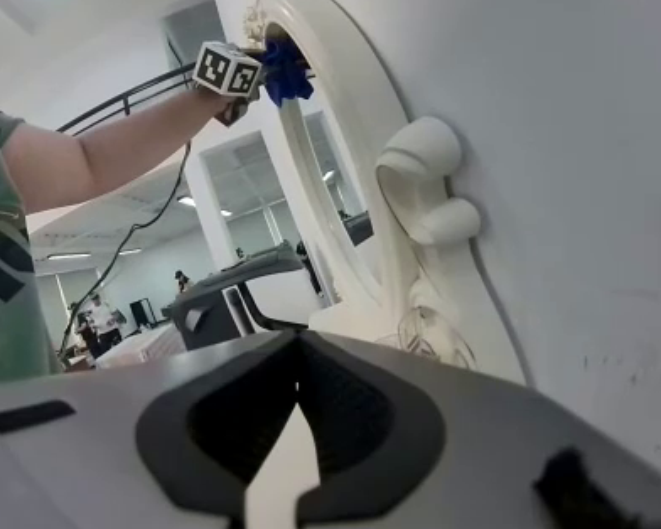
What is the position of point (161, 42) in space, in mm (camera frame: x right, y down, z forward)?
(-2474, -3183, 2329)

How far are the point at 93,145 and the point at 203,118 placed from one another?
0.193m

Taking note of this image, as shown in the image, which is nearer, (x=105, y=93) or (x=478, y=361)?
(x=478, y=361)

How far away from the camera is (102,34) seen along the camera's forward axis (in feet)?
6.327

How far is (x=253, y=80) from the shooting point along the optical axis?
0.317m

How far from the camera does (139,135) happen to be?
0.996 feet

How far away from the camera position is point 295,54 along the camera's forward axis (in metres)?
0.375

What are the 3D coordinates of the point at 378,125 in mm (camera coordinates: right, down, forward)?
(41, -107, 181)

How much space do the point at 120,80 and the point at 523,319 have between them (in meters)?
4.624

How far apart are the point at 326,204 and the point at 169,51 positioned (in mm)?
4049

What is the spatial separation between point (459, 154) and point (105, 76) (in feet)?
15.514

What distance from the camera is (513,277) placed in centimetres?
15.9

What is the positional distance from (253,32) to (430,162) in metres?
0.449

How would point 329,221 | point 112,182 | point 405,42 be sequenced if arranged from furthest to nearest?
point 329,221, point 112,182, point 405,42

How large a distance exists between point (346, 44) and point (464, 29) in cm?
11.3

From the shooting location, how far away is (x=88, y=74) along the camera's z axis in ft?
6.877

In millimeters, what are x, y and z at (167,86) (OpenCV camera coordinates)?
(-2216, -2363, 2487)

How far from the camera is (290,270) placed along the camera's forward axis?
1208 millimetres

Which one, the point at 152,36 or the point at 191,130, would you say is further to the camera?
the point at 152,36

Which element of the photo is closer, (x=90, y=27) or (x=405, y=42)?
(x=405, y=42)

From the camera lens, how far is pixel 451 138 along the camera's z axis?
0.141m

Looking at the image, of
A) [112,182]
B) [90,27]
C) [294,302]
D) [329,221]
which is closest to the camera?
[112,182]

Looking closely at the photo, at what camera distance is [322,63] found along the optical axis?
0.176 metres
